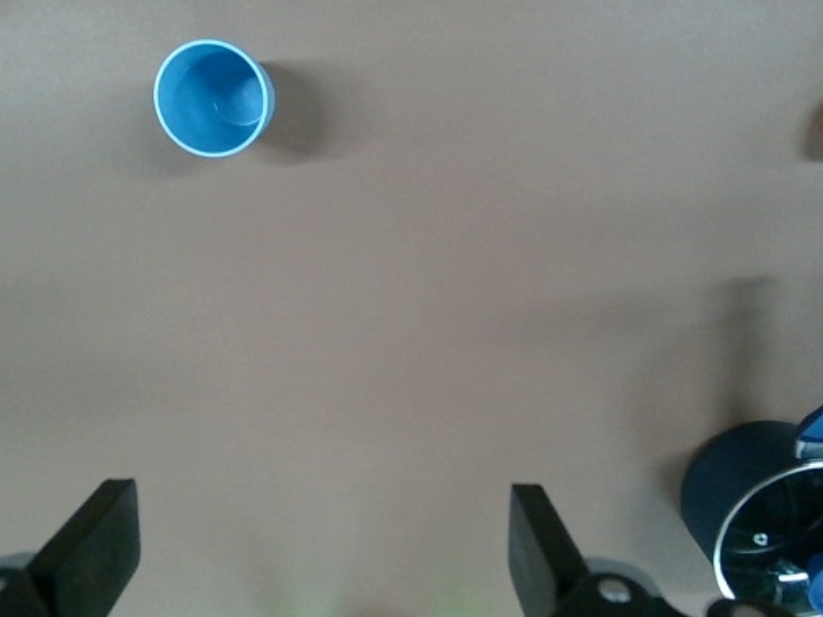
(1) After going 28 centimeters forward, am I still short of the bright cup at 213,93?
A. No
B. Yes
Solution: B
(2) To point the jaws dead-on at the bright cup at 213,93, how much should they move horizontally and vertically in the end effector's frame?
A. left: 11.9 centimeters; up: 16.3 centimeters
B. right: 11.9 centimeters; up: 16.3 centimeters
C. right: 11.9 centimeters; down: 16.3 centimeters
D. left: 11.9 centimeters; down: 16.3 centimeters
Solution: A
